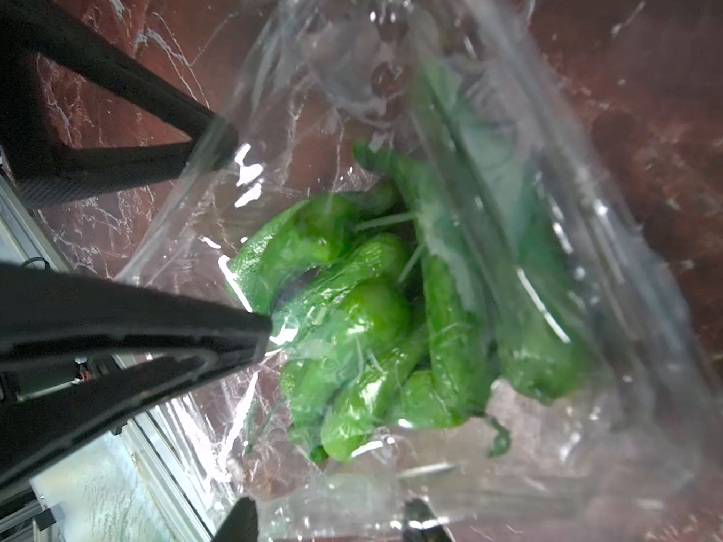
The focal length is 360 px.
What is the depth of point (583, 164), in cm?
10.8
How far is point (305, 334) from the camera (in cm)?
13.2
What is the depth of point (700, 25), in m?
0.089
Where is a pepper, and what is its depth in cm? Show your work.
Location: (362, 404)
Edges: (360, 375), (393, 400)
Size in pixels = √((393 − 360)² + (400 − 375)²) = 41 px
Physical size ≈ 1.3 cm
Depth = focal length × physical size ÷ size in pixels = 360 × 1.3 ÷ 41 = 11.4 cm
